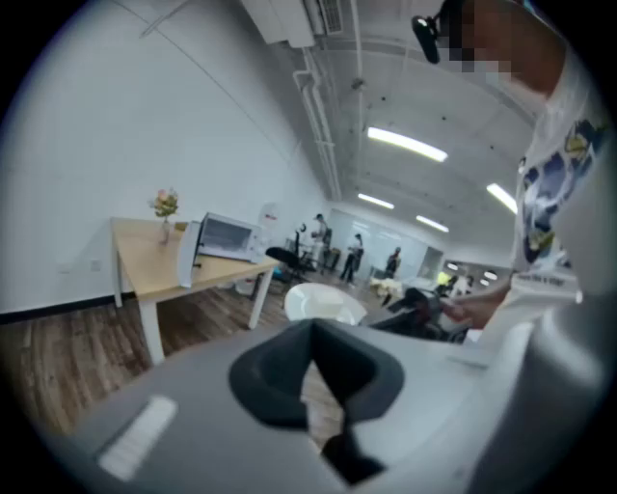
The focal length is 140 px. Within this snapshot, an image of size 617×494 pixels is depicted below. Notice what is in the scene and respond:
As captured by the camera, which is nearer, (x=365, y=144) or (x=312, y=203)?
(x=365, y=144)

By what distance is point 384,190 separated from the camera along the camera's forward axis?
4753 mm

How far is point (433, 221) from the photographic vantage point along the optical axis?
174.36 inches

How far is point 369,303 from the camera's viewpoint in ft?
10.006

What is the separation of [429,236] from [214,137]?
6679 mm

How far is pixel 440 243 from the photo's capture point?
457.5 cm

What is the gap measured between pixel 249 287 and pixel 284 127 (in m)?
2.508

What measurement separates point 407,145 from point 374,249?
4.000 m

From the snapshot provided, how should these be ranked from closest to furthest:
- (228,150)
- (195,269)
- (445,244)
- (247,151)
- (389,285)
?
(195,269) → (228,150) → (247,151) → (389,285) → (445,244)

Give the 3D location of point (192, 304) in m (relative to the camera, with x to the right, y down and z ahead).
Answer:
(-1.174, 0.570, 1.171)

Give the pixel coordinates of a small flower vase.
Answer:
(166, 207)

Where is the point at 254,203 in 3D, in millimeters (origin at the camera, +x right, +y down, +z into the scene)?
(-869, -695, 2139)

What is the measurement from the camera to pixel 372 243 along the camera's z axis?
520.1cm

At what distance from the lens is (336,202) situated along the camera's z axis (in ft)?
18.473

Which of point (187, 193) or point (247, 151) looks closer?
point (187, 193)

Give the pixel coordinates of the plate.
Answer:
[322, 301]

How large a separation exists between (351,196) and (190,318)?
5929mm

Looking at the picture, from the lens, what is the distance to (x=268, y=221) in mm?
2357

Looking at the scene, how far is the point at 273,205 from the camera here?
7.703 ft

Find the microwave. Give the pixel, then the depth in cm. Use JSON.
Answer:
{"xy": [227, 233], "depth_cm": 85.5}
